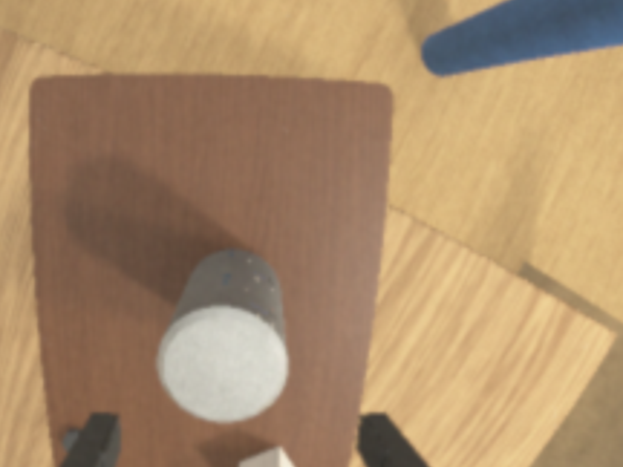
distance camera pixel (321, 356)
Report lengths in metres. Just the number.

0.386

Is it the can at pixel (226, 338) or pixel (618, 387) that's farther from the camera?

pixel (618, 387)

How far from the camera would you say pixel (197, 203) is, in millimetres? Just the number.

353

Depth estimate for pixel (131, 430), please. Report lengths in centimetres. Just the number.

38.8

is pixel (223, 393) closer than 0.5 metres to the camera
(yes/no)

Yes

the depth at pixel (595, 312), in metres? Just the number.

0.816

